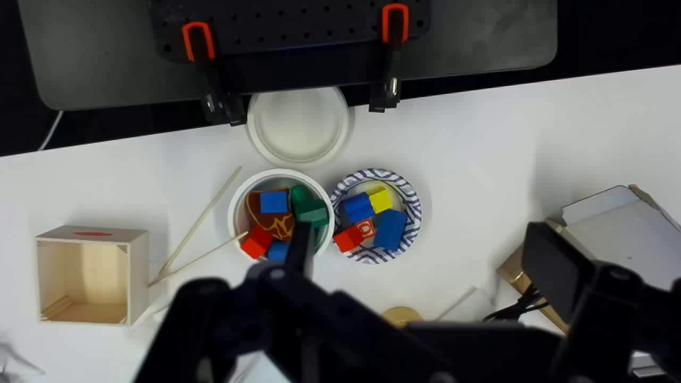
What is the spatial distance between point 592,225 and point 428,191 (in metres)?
0.25

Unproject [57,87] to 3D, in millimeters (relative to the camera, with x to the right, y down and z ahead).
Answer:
(-332, -123, 453)

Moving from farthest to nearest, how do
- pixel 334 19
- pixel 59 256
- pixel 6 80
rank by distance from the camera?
1. pixel 6 80
2. pixel 59 256
3. pixel 334 19

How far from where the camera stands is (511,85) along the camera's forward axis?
62.3 cm

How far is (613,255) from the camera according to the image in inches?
23.58

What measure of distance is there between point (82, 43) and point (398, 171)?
0.45 metres

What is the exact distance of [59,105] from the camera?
457mm

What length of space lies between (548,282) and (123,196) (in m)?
0.64

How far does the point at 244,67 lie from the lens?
456 mm

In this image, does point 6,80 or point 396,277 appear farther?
point 6,80

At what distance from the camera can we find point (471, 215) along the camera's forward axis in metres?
0.65

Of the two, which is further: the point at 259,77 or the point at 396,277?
the point at 396,277

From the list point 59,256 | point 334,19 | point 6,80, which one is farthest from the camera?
point 6,80

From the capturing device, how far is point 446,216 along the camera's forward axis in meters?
0.64

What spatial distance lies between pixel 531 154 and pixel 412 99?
214 mm

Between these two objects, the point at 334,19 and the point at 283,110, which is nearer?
the point at 334,19

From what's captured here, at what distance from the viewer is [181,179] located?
0.62 meters

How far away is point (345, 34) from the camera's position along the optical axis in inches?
17.18

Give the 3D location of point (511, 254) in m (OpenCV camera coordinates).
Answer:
(0.283, 0.103, 0.660)

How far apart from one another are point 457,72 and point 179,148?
1.396 ft

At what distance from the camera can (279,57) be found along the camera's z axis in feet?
1.49

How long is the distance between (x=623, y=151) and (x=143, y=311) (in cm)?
82.4

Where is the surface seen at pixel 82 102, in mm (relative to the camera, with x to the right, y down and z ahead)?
(-306, -106, 457)
